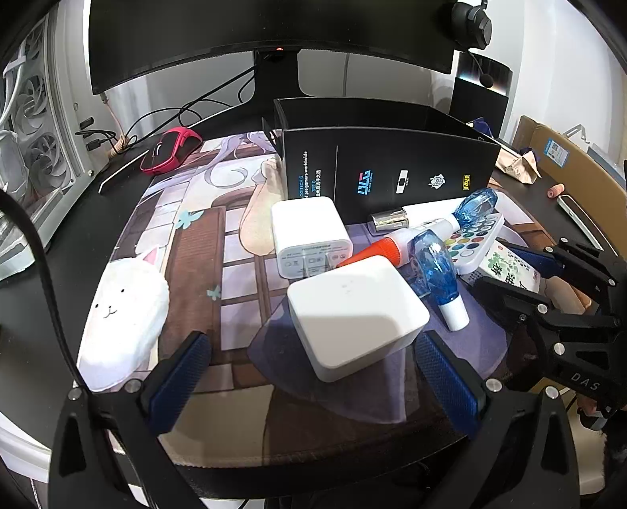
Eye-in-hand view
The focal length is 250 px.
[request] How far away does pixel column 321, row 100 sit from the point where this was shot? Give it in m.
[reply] 0.206 m.
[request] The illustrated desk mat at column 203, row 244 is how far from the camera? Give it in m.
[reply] 0.163 m from the camera.
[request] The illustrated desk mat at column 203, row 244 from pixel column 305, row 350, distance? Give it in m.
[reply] They're about 0.105 m apart.
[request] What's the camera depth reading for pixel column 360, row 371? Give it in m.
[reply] Roughly 0.103 m.
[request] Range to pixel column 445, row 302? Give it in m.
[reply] The camera is 0.110 m from pixel column 445, row 302.
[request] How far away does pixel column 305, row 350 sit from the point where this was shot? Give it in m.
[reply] Roughly 0.111 m from the viewpoint.
